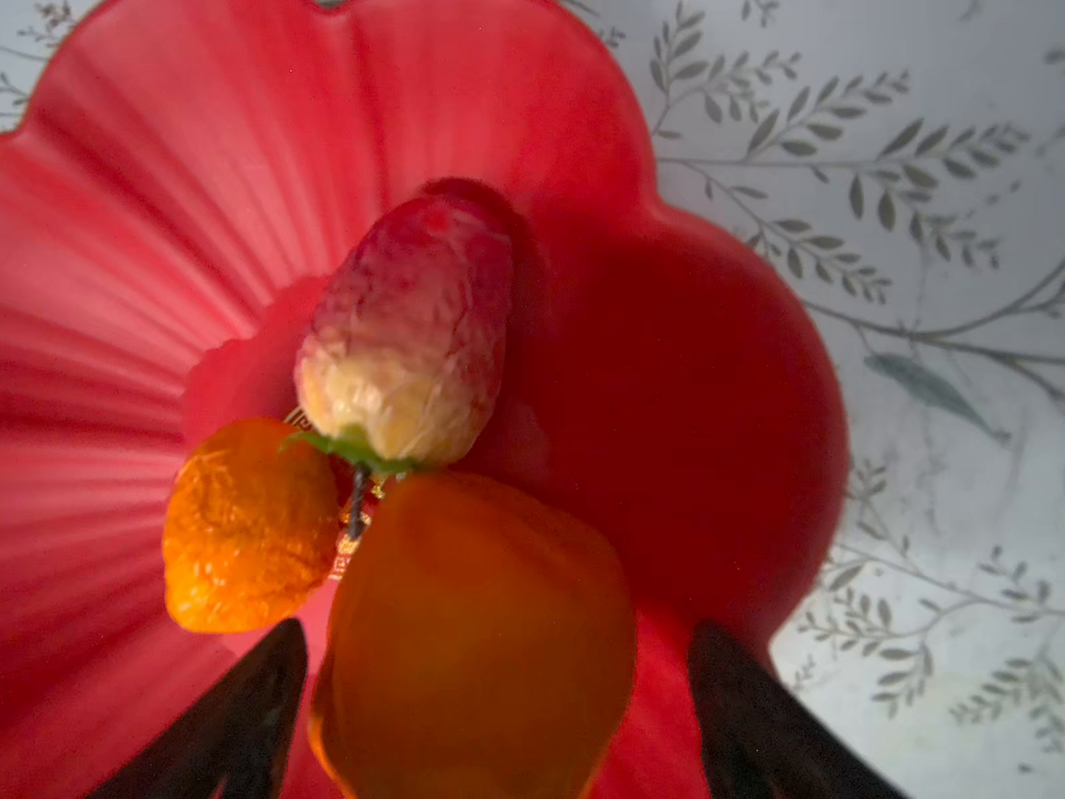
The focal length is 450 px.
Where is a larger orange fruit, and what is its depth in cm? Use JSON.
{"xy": [476, 678], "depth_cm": 7.9}
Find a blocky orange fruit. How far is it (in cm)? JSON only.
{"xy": [249, 531], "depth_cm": 10.5}
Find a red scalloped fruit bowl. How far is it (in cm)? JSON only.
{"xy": [112, 254], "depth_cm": 13.7}
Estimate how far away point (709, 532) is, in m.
0.103
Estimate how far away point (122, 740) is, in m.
0.138
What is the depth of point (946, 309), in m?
0.131
